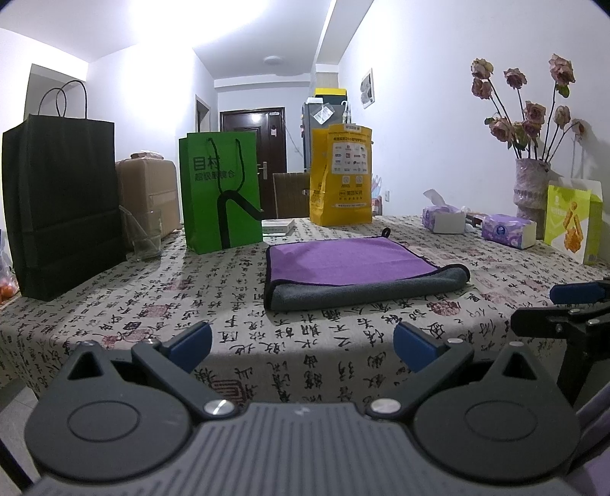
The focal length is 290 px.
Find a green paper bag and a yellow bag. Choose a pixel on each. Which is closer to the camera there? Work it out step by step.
Green paper bag: at (219, 179), depth ≈ 59.7 cm
Yellow bag: at (339, 183), depth ≈ 81.6 cm
Comparison: 59.7 < 81.6
Answer: green paper bag
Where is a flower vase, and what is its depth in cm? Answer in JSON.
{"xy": [532, 173], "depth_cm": 60.5}
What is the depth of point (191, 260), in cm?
55.4
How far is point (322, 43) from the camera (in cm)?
282.6
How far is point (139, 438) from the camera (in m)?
0.042
